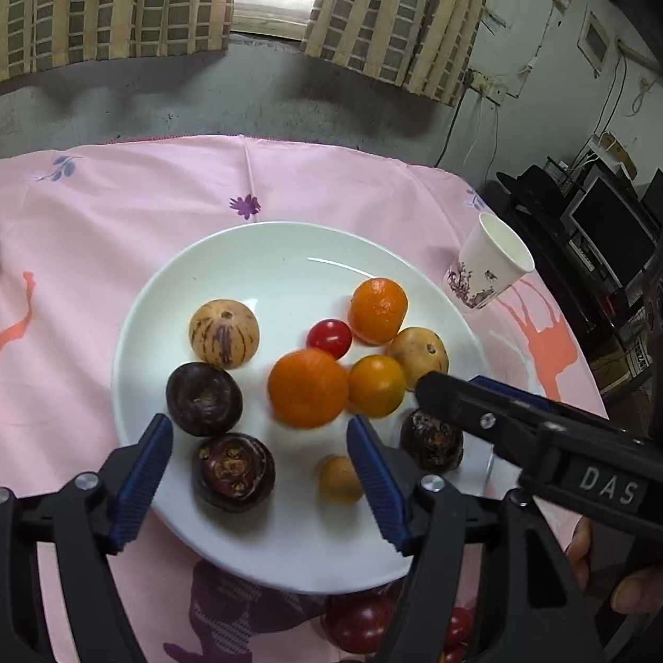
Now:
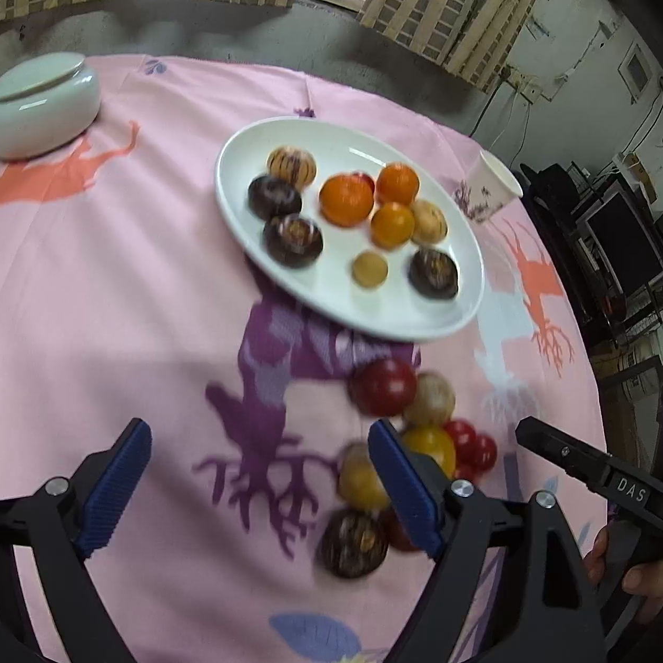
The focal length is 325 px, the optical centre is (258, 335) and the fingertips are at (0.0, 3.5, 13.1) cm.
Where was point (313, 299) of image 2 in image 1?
[267, 575]
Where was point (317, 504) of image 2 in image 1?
out of view
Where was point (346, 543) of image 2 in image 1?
out of view
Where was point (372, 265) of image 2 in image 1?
[345, 487]
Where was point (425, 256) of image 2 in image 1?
[419, 426]
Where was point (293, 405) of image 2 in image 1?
[259, 650]
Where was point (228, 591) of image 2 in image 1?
out of view
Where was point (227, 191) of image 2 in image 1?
[131, 405]
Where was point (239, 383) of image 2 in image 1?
[195, 640]
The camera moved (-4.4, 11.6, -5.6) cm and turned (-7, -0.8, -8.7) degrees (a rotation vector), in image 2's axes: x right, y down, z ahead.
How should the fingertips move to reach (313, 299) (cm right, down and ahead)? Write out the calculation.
Match in image 1: (267, 575)
Lens distortion: too large to triangulate
Depth ≈ 18.5 cm
Right of the camera = (x - centre x) · depth / focal length = (313 - 258) · 18.5 / 325 = 3.1 cm
Down from the camera = (y - centre y) · depth / focal length = (299 - 335) · 18.5 / 325 = -2.0 cm
From the fingertips = (right, down, depth) - fingertips = (3.1, -2.0, 18.5) - (0.0, 3.5, 13.1) = (3.1, -5.5, 5.4) cm
Would the fingertips close on that exact spot? no
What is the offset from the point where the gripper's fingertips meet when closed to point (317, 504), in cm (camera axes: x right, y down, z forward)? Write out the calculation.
Match in image 1: out of view, so can't triangulate
Depth ≈ 17.0 cm
Right of the camera ≈ 3.5 cm
Down from the camera ≈ 9.9 cm
From the fingertips = (right, down, depth) - fingertips = (3.5, 9.9, 17.0) - (0.0, 3.5, 13.1) = (3.5, 6.4, 3.9) cm
Would the fingertips close on that exact spot? no
